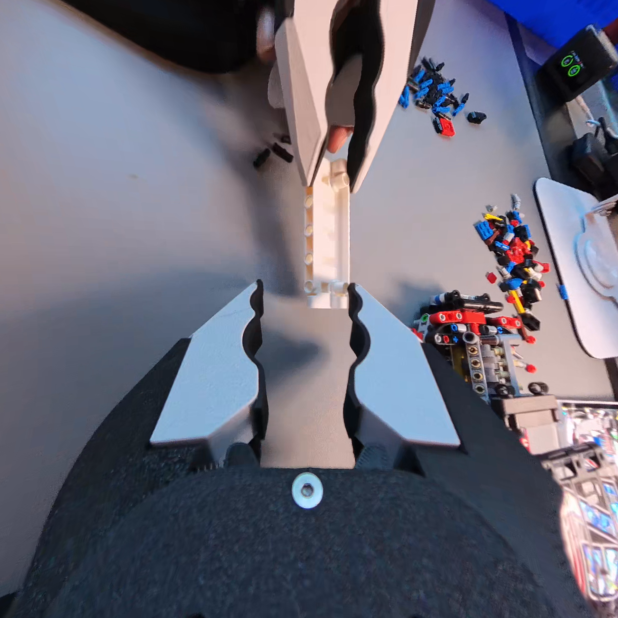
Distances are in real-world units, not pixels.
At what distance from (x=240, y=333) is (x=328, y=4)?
0.15 m

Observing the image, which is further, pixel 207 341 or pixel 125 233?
pixel 125 233

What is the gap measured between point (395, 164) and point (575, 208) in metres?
0.30

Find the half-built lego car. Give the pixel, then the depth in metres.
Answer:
[481, 344], 0.181 metres

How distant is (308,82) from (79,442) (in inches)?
7.46

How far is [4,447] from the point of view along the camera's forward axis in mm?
103

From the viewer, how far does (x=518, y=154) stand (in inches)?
12.88

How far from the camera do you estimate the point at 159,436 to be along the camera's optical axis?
0.06 m

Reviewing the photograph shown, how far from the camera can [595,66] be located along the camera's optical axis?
0.38 m

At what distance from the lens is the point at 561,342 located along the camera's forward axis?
26.9 centimetres

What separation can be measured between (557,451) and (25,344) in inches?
10.12

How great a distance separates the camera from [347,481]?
0.05m

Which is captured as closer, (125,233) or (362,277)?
(125,233)

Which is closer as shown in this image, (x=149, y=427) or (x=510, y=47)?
(x=149, y=427)

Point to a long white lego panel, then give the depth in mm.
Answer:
(326, 247), 151 mm

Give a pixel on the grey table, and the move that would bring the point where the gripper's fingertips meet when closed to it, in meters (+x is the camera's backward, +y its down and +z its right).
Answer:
[117,217], offset (0.014, -0.034, -0.102)

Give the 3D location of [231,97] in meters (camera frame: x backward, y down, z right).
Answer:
(-0.184, -0.150, -0.055)

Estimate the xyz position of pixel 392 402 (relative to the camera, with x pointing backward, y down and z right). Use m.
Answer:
(-0.071, 0.025, 0.023)

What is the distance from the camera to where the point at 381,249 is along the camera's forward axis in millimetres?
204

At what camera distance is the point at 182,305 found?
0.14m
